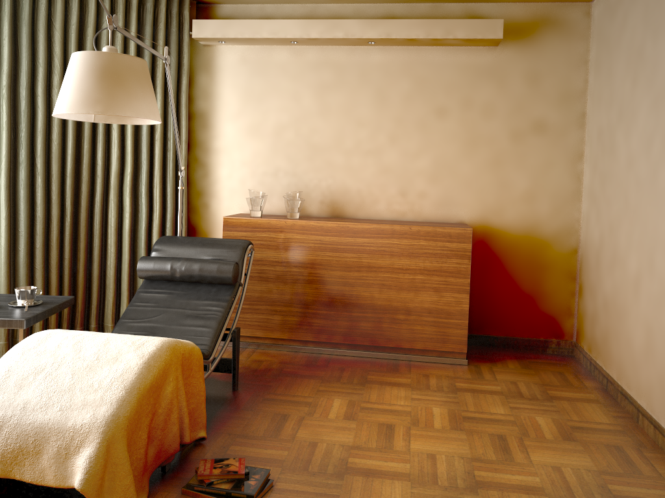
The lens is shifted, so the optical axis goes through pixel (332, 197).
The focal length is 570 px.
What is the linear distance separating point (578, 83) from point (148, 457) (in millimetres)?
3521

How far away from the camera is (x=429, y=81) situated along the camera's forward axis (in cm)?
415

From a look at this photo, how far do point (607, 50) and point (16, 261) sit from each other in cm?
393

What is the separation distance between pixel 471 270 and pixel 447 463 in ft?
6.20

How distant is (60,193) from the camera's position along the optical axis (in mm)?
3698

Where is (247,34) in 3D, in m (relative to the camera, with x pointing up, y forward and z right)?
(1.16, 4.08, -0.61)

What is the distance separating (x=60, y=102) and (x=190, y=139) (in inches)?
80.1

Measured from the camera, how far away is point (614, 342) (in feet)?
10.8

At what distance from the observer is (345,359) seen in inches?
148

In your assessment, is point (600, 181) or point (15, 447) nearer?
point (15, 447)

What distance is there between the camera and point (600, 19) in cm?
380

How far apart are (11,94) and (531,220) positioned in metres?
3.53

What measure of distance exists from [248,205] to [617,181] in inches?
92.9

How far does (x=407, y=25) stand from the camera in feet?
12.9

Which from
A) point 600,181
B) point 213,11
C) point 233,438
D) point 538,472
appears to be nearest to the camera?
point 538,472

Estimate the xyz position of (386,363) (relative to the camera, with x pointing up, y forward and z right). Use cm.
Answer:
(-108, 372, 35)

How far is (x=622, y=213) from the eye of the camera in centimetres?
326

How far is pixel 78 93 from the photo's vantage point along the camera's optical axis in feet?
7.67

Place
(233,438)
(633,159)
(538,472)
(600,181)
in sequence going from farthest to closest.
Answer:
(600,181), (633,159), (233,438), (538,472)

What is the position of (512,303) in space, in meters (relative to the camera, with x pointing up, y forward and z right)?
(-0.76, 4.11, 1.29)

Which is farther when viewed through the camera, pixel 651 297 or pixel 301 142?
pixel 301 142

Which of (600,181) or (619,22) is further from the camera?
(600,181)

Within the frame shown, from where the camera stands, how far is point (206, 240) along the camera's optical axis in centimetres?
342
